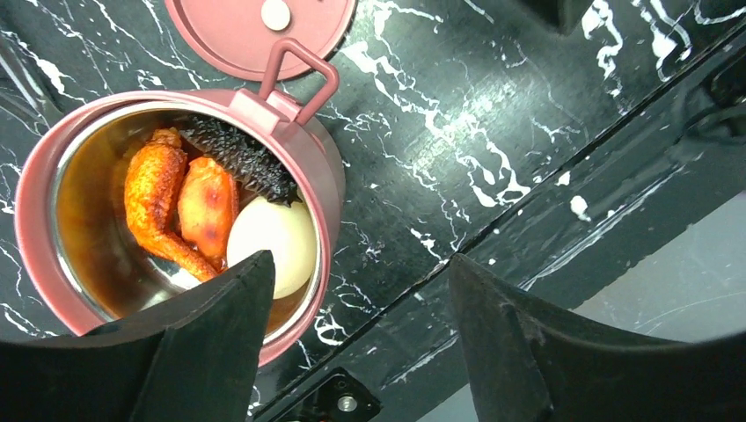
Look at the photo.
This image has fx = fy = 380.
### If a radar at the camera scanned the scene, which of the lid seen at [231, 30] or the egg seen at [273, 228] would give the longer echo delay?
The lid

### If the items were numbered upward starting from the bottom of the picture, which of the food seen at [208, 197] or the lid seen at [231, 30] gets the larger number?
The lid

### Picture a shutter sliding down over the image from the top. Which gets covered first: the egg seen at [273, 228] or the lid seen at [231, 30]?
The lid

